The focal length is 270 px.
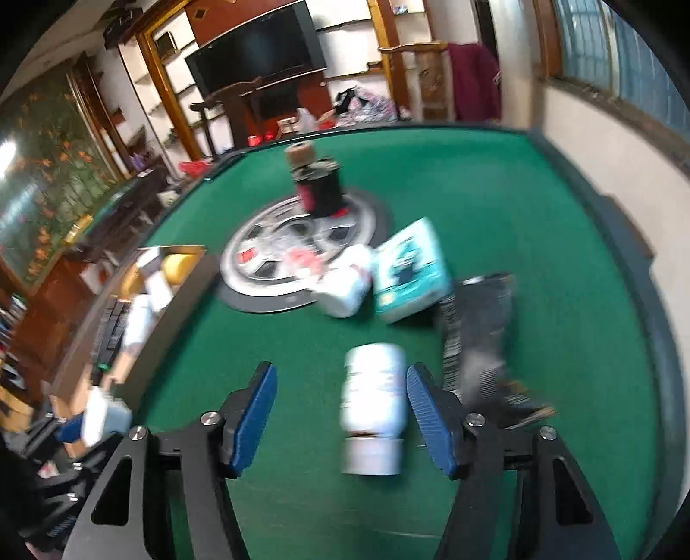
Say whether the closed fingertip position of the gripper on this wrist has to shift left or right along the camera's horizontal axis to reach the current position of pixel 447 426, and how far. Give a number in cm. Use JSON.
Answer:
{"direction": "right", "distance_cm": 3.2}

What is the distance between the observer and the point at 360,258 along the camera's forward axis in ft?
0.70

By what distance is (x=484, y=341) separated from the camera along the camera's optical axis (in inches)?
5.36

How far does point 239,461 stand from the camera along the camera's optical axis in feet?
0.20

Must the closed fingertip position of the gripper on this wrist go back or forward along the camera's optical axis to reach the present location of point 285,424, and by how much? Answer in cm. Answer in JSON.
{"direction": "forward", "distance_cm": 4.7}

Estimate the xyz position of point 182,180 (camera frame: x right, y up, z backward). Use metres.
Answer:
(-1.215, 0.902, -1.631)

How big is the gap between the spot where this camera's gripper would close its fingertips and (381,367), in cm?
3.5

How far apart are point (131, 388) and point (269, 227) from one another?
26.6cm

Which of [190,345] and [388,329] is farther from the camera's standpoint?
[190,345]

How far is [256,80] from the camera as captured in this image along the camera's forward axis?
35.87 inches

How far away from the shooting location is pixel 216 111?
6.481 ft

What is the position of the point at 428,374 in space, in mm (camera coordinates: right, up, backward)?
(36, -31, -101)

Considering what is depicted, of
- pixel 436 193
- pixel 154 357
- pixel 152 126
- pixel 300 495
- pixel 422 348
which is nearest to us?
pixel 300 495

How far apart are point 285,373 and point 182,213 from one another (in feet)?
1.62

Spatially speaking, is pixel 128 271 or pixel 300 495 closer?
pixel 300 495

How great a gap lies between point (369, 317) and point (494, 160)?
370 millimetres

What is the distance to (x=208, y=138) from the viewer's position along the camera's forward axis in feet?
2.81

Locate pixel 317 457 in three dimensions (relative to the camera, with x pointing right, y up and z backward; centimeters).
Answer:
(-1.6, -10.8, -15.6)

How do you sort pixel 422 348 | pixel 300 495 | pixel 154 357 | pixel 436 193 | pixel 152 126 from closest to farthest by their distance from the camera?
1. pixel 300 495
2. pixel 422 348
3. pixel 154 357
4. pixel 436 193
5. pixel 152 126

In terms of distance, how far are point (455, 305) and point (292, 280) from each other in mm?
162

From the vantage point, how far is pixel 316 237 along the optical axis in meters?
0.30

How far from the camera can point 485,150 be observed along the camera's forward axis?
0.38 meters

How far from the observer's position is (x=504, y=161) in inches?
13.51

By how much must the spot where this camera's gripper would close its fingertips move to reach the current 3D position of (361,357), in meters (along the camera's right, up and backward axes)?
(0.012, 0.000, -0.033)

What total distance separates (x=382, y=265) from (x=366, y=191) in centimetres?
17.5

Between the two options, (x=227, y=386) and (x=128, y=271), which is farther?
(x=128, y=271)

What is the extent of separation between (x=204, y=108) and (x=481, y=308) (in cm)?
114.4
